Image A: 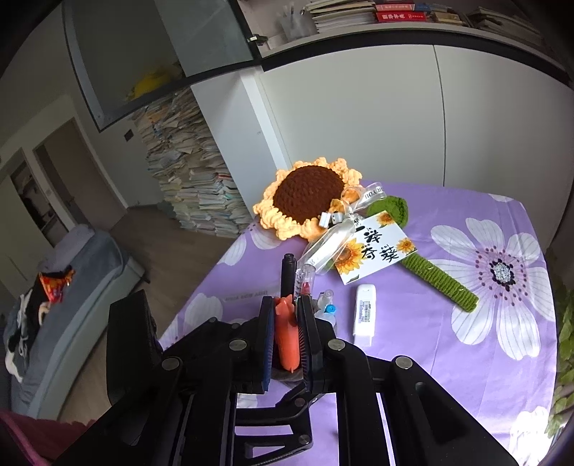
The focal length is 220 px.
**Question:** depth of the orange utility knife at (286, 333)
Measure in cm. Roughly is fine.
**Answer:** Depth: 12cm.

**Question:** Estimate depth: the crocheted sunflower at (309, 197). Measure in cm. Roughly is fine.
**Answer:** Depth: 35cm.

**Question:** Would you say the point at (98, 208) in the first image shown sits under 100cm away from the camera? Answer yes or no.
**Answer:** no

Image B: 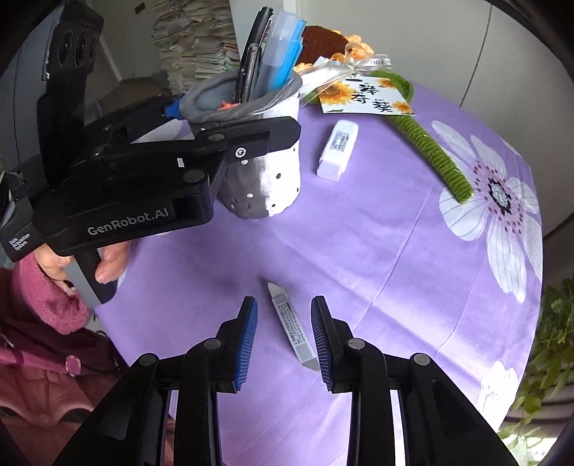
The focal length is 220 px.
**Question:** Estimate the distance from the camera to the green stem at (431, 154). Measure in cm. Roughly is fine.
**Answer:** Maybe 18cm.

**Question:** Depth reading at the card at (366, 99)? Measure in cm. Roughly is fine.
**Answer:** About 20cm from the camera.

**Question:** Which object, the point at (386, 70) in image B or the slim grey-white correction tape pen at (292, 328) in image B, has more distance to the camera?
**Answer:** The point at (386, 70) in image B, by depth.

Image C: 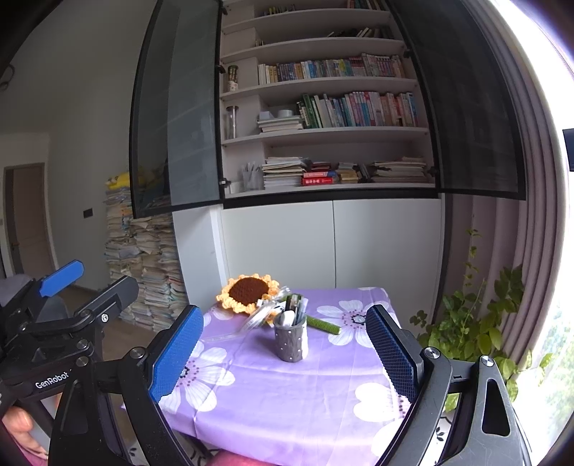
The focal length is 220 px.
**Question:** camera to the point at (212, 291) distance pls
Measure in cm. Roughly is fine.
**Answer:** Its depth is about 105cm.

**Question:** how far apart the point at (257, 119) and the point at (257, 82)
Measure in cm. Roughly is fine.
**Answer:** Straight line: 23cm.

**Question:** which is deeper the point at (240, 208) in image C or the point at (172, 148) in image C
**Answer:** The point at (240, 208) in image C sits farther back.

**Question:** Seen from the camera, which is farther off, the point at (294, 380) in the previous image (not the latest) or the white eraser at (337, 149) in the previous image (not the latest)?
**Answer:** I'd go with the white eraser at (337, 149) in the previous image (not the latest).

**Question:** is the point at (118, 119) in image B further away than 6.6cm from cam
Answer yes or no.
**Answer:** yes

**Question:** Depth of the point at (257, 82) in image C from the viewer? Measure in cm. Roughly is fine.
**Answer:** It's roughly 91cm from the lens.

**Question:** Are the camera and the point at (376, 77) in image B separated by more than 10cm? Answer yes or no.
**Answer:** yes

